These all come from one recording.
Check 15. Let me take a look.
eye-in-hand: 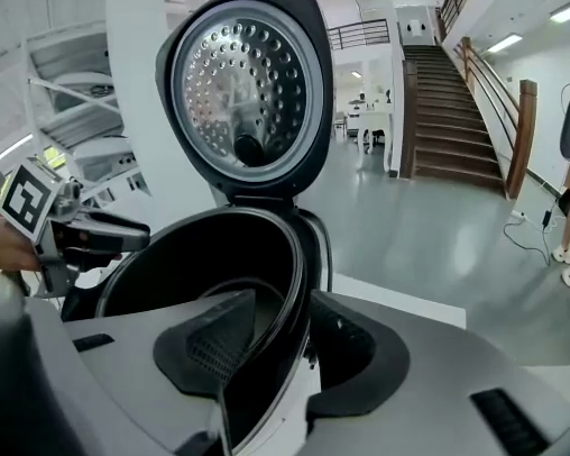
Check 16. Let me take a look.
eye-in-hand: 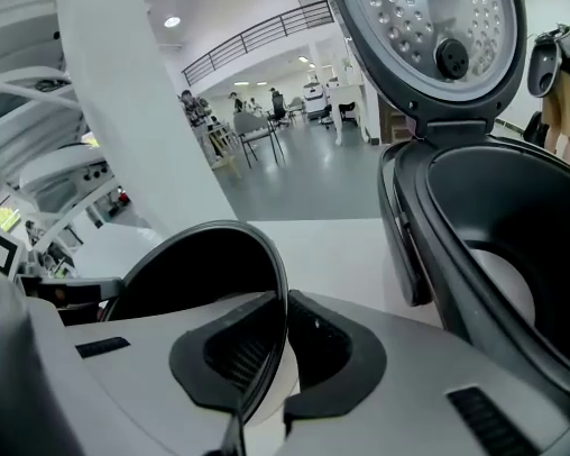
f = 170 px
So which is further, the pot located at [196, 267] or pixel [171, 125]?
pixel [171, 125]
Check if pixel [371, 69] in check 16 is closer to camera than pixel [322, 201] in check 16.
yes
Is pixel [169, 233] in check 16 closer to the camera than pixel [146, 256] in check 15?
no
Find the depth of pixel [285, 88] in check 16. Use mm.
4136 millimetres
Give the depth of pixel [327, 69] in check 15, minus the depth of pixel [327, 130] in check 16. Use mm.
-2725 millimetres
